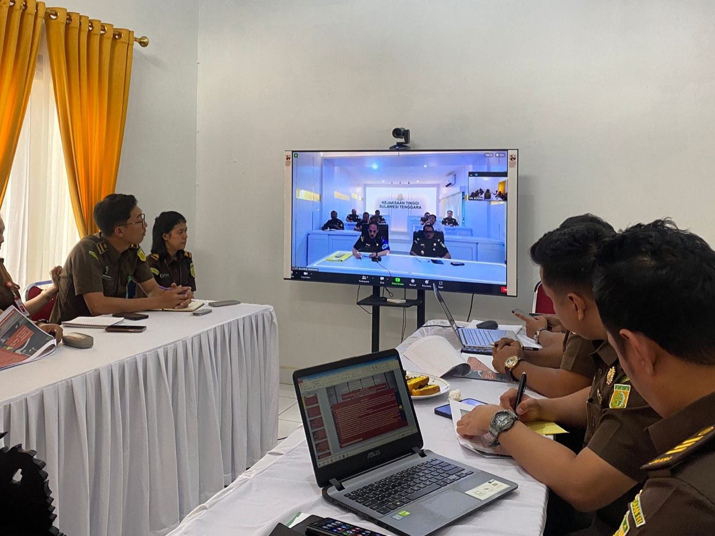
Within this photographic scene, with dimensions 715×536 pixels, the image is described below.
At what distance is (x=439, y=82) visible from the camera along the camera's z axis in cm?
410

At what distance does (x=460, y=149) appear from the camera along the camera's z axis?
12.9 ft

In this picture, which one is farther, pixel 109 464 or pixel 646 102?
pixel 646 102

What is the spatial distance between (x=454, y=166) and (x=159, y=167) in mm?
2240

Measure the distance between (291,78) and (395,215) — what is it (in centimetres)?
140

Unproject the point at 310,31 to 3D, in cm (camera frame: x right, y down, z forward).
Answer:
(-35, -176, 441)

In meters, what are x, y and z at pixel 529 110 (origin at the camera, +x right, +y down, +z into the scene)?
(1.12, -1.03, 3.90)

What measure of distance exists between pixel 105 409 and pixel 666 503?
1.82 m

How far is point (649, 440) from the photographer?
1.12 m

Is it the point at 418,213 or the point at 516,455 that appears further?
the point at 418,213

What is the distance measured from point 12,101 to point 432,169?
250 cm

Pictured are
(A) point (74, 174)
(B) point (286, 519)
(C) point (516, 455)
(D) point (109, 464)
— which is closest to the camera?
(B) point (286, 519)

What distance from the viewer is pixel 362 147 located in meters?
4.29

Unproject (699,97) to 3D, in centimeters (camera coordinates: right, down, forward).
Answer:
(204, -102, 359)

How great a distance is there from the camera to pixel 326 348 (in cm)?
455

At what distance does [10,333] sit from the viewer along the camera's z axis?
2.10 meters

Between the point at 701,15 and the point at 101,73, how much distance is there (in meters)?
3.71

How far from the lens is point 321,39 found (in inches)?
173

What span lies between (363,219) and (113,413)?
237cm

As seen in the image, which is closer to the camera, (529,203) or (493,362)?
(493,362)

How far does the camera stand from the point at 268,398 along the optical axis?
3.22 metres

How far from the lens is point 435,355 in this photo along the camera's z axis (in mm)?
2022

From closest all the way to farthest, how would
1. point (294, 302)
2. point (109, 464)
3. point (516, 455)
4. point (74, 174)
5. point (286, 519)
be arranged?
point (286, 519) < point (516, 455) < point (109, 464) < point (74, 174) < point (294, 302)
